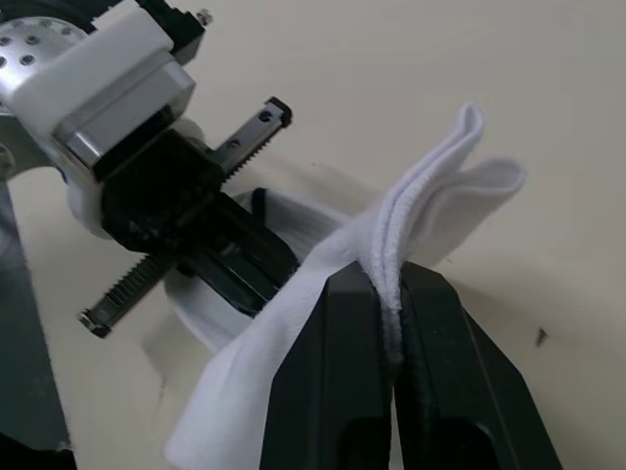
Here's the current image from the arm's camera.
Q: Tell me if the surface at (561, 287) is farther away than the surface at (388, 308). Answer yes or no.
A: Yes
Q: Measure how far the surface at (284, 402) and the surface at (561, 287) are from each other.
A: 13.0 cm
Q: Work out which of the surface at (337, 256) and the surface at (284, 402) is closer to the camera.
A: The surface at (284, 402)
